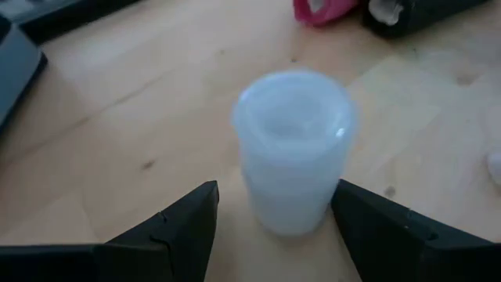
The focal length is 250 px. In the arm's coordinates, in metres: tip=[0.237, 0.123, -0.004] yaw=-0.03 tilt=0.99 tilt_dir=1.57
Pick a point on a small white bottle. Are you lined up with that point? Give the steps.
Small white bottle: pixel (291, 149)
Spot straight below the gripper: (275, 187)
Error right in the picture ≈ 0.003 m
Error up in the picture ≈ -0.010 m (measured parallel to the ground, though from here the point appears above the landing spot)
Picture right, in the arm's axes = (cos(yaw), sin(yaw)) = (cos(-0.03), sin(-0.03)) = (1.000, -0.030)
Picture up, in the arm's axes = (-sin(yaw), cos(yaw)) = (0.030, 1.000)
Move = error right × picture right + error up × picture up = 0.003 × (1.000, -0.030) + (-0.010) × (0.030, 1.000) = (0.003, -0.010) m
New position = tip + move = (0.237, 0.123) + (0.003, -0.010) = (0.240, 0.113) m
Distance to move = √(0.003² + (-0.010)²) = 0.010 m
Lined up (within 0.02 m)? 0.010 < 0.02, so yes
